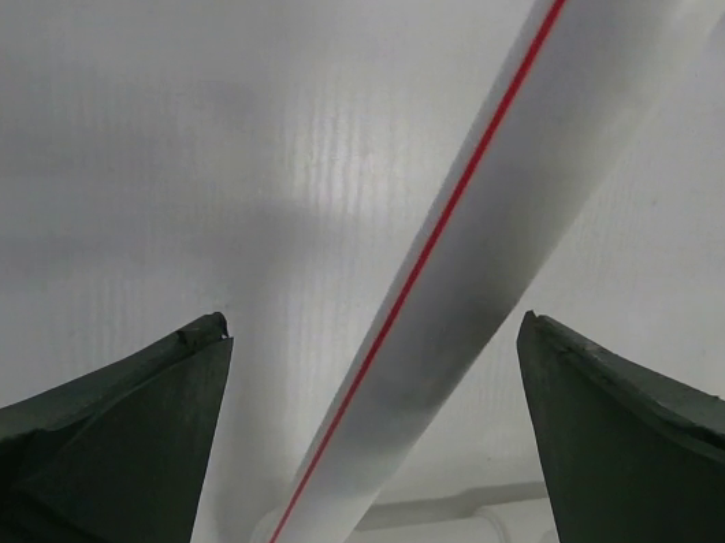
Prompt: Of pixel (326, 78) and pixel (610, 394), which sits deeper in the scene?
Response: pixel (326, 78)

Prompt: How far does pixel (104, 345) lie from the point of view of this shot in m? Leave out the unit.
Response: 0.184

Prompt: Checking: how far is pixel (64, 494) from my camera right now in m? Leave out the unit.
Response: 0.074

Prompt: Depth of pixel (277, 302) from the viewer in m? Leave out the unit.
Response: 0.205

